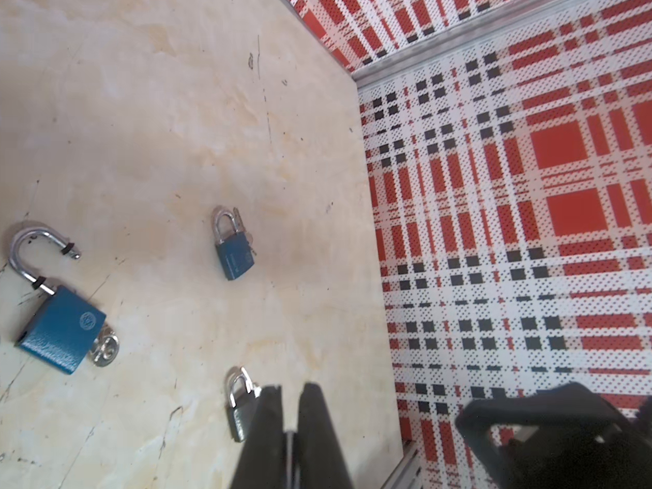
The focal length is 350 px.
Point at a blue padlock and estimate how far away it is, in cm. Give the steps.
Pixel: (232, 246)
Edges: (219, 207), (242, 274)
Span in the image = sqrt((242 - 219)^2 + (274 - 207)^2) = 71 px
Real span: about 6.7 cm
Depth = focal length * real span / span in the image = 350 * 6.7 / 71 = 33.0 cm
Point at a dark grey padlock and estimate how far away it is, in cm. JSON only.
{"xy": [242, 403], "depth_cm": 31.8}
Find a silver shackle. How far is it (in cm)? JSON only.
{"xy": [70, 251], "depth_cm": 22.7}
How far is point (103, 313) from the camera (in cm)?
23.0
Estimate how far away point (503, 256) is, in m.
0.64
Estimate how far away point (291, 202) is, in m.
0.47
